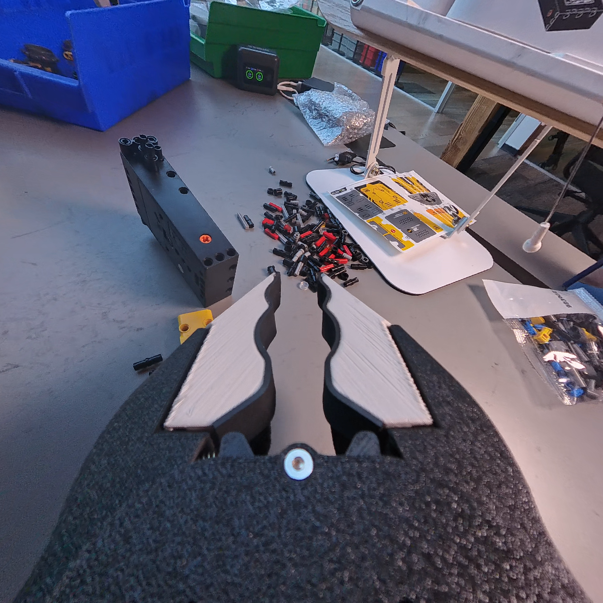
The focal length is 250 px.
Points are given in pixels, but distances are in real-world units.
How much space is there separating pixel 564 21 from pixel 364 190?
7.72 inches

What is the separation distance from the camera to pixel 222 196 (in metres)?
0.283

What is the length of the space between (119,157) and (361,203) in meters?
0.285

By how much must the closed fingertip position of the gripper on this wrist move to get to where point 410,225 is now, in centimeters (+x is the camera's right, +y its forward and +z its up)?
(12.8, 14.6, 7.5)

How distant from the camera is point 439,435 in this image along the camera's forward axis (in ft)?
0.200

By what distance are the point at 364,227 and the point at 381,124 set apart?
0.393 ft

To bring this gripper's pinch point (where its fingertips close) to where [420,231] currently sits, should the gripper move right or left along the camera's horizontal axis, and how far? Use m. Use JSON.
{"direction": "right", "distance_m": 0.139}

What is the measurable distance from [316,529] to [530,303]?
1.009 feet

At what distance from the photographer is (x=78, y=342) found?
0.538 feet

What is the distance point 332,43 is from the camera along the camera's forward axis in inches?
172.59

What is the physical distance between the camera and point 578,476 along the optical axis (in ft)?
0.578

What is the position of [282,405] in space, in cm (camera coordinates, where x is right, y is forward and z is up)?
(-1.3, 16.6, -6.9)

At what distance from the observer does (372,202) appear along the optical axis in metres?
0.317

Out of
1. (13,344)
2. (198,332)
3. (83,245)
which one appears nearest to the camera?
(198,332)

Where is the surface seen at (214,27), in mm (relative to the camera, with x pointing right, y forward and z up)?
(-149, 431, 466)

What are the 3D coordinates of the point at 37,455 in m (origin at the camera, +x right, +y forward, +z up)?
(-0.134, 0.129, -0.078)

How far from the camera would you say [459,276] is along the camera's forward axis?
0.275 meters

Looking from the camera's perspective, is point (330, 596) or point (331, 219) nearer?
point (330, 596)

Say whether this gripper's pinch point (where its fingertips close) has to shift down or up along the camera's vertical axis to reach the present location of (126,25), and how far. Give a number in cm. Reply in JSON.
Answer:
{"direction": "up", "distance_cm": 30.3}

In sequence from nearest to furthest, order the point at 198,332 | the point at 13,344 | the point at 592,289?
the point at 198,332 → the point at 13,344 → the point at 592,289

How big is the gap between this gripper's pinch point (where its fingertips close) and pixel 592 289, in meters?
0.349

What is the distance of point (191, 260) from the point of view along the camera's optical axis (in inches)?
6.40

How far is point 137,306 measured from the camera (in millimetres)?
187

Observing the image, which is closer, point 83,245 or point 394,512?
point 394,512

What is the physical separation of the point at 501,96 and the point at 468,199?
0.259 m

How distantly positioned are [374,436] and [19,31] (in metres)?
0.653

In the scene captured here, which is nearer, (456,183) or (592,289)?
(592,289)
